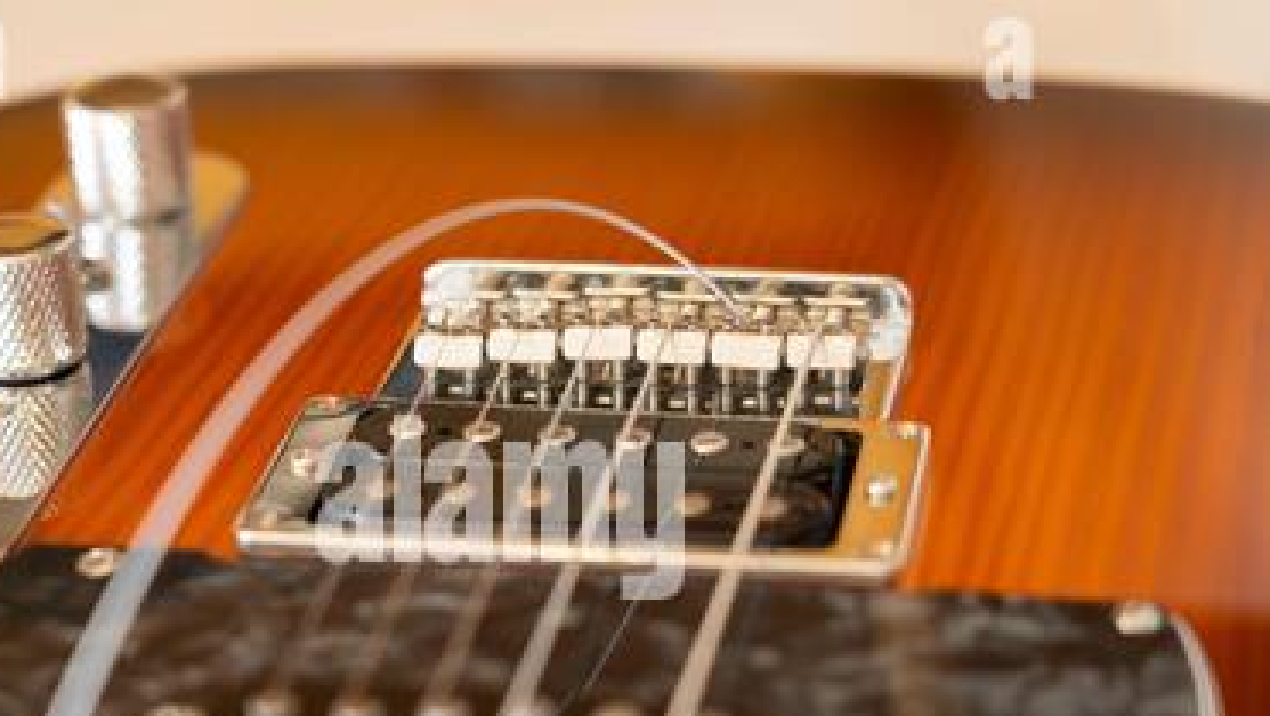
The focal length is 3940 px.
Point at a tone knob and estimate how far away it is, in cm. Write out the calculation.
Position in the image: (15, 296)
Edge pixels: (1, 217), (32, 381)
Span in the image = sqrt((32 - 1)^2 + (381 - 217)^2) = 167 px
Actual span ≈ 2.1 cm
Depth = focal length * actual span / span in the image = 3940 * 2.1 / 167 = 49.5 cm
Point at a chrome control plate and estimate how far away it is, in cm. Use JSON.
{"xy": [11, 412], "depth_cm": 49.6}
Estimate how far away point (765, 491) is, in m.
0.46
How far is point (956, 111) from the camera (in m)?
0.58
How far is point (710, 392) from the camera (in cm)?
48.6
